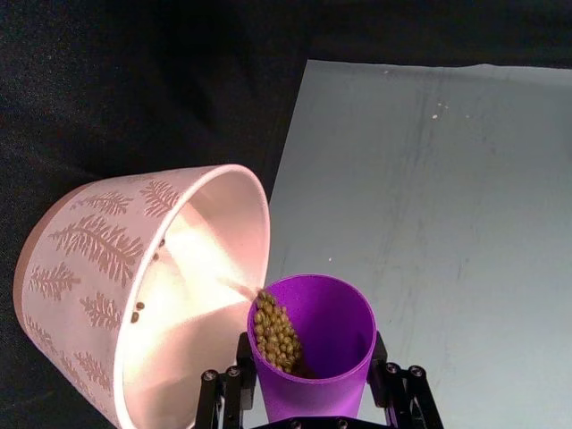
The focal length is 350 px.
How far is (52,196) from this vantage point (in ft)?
0.551

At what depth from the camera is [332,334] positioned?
0.535ft

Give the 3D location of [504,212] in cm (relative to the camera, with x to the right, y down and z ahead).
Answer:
(40.3, -0.5, 64.2)

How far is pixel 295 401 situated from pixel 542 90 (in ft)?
2.559

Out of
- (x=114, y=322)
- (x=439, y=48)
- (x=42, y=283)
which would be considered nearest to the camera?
(x=114, y=322)

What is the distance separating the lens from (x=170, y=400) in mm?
186

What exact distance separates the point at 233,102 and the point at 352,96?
0.513m

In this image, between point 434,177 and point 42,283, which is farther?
point 434,177

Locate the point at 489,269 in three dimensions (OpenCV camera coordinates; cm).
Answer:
(36.8, 9.8, 63.1)

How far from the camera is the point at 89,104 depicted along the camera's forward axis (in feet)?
0.580

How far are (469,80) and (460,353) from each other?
20.65 inches

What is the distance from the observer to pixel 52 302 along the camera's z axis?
0.456 ft

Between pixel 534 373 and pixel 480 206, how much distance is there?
29.5 cm

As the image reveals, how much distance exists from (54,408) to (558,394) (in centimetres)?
71.6

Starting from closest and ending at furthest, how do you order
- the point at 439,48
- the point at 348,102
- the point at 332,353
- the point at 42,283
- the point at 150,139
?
the point at 42,283 < the point at 332,353 < the point at 150,139 < the point at 439,48 < the point at 348,102

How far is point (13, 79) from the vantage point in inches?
5.63

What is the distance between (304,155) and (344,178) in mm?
102

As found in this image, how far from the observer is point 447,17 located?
0.644 meters

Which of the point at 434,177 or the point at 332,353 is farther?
the point at 434,177

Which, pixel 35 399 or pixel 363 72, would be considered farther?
pixel 363 72

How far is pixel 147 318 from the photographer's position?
22.1cm

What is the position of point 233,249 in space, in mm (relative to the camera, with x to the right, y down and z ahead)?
(-34, 23, 235)

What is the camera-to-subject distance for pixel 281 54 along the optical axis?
0.376 m
